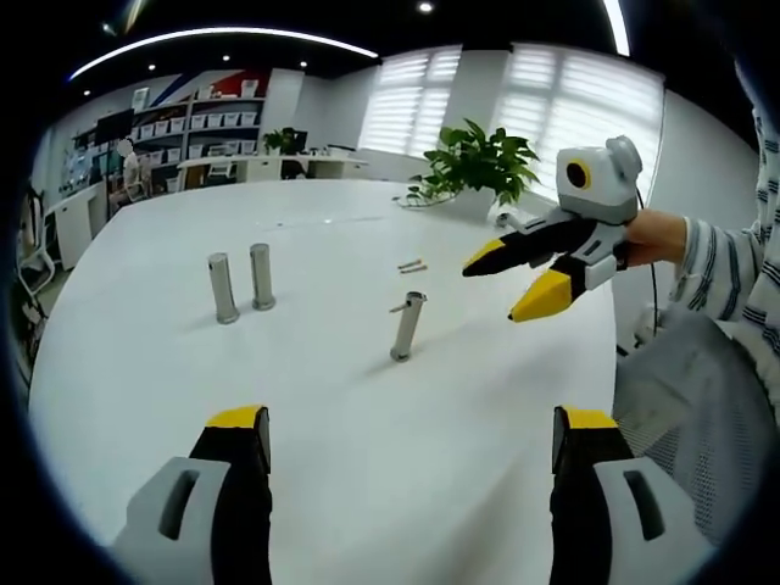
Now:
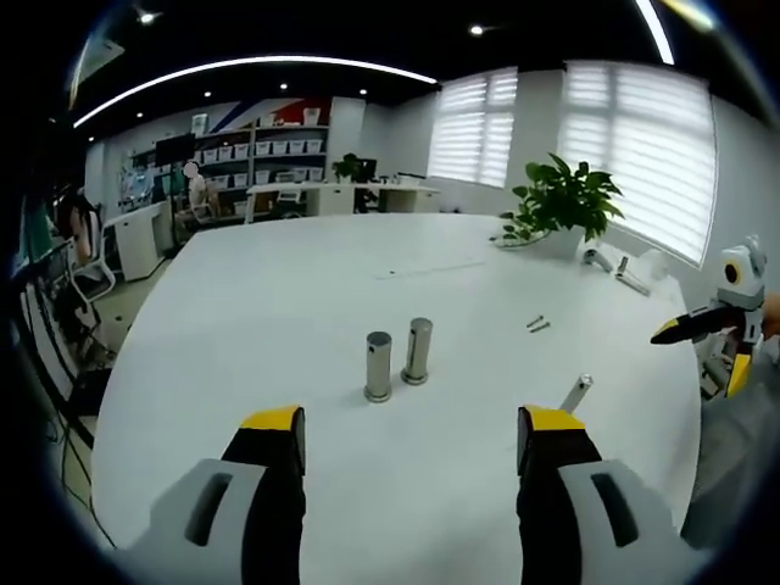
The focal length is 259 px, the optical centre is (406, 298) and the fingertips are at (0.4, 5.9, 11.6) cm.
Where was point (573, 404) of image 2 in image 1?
[411, 324]
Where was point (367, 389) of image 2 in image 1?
[218, 314]
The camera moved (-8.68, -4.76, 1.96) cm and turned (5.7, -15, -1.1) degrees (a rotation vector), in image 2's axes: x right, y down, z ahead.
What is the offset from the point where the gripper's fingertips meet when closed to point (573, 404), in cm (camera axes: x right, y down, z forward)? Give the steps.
Same point in image 1: (411, 324)
Lens distortion: too large to triangulate
Estimated depth ≈ 17.3 cm
Right of the camera ≈ 14.2 cm
Down from the camera ≈ 9.0 cm
From the fingertips = (right, down, depth) - fingertips = (14.2, 9.0, 17.3) - (0.4, 5.9, 11.6) = (13.8, 3.1, 5.7) cm
Between the fingers? no
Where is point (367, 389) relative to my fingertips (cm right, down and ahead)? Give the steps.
Same point in image 1: (218, 314)
Lens distortion: too large to triangulate
Estimated depth ≈ 21.8 cm
Right of the camera ≈ -3.5 cm
Down from the camera ≈ 8.1 cm
From the fingertips = (right, down, depth) - fingertips = (-3.5, 8.1, 21.8) - (0.4, 5.9, 11.6) = (-3.9, 2.2, 10.2) cm
Between the fingers? no
